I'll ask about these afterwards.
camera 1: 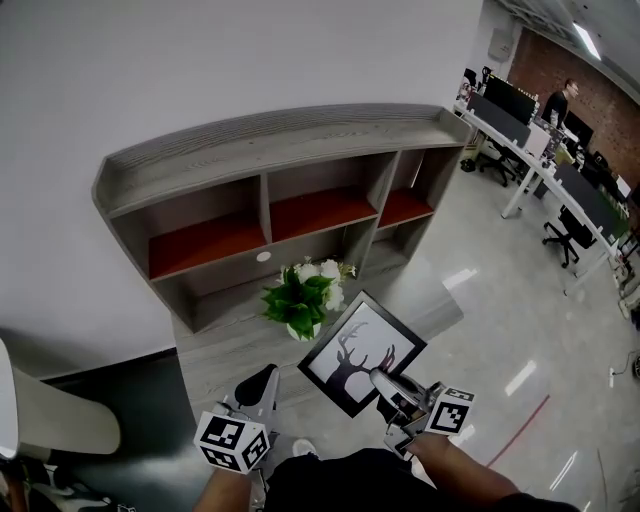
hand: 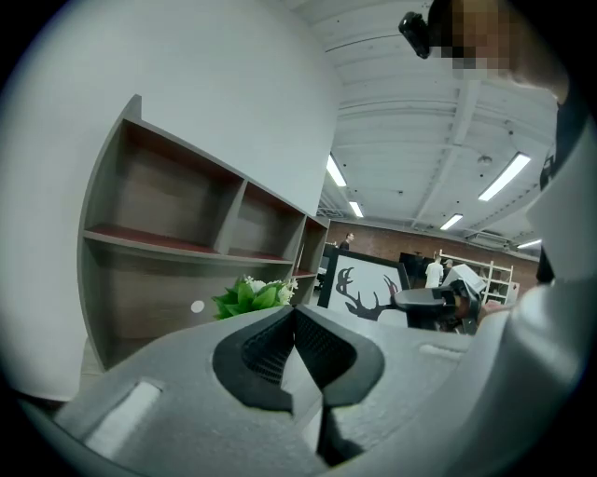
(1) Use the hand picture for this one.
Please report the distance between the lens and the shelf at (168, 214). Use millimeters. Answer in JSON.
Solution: {"estimate_mm": 300}
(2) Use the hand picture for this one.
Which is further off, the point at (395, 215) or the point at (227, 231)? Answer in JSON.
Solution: {"estimate": "point at (395, 215)"}
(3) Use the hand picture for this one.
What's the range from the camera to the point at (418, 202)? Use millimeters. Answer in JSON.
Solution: {"estimate_mm": 2929}
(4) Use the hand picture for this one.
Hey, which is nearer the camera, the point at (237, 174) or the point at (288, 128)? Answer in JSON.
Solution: {"estimate": "point at (237, 174)"}
